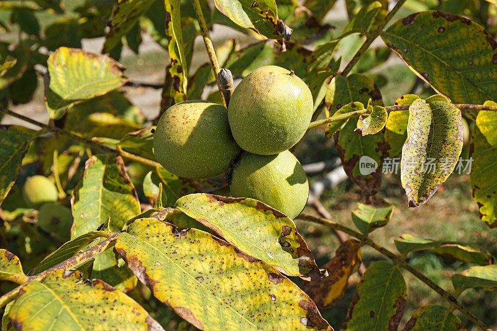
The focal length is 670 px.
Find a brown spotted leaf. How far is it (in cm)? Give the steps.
Position in the image: (77, 305)
Edge pixels: (15, 302), (159, 324)
Size in pixels = √((159 - 15)² + (324 - 302)²) = 146 px
Real size ≈ 6.2 cm
Distance = focal length · real size / size in pixels = 670 · 6.2 / 146 = 28.5 cm
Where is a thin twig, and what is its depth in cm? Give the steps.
Position in the image: (400, 264)
Edge pixels: (301, 213), (489, 329)
Size in pixels = √((489 - 301)² + (329 - 213)²) = 221 px
Real size ≈ 14.2 cm
Distance = focal length · real size / size in pixels = 670 · 14.2 / 221 = 43.0 cm
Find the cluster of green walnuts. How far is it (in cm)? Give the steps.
Position in the image: (244, 139)
Edge pixels: (153, 141), (302, 135)
Size in pixels = √((302 - 153)² + (141 - 135)²) = 149 px
Real size ≈ 8.1 cm
Distance = focal length · real size / size in pixels = 670 · 8.1 / 149 = 36.4 cm
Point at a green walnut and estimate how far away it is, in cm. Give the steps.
Position in the image: (269, 110)
Edge pixels: (246, 150), (292, 71)
Size in pixels = √((292 - 246)² + (150 - 71)²) = 91 px
Real size ≈ 4.7 cm
Distance = focal length · real size / size in pixels = 670 · 4.7 / 91 = 34.6 cm
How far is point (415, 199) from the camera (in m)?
0.335
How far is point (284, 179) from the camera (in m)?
0.365
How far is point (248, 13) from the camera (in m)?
0.384
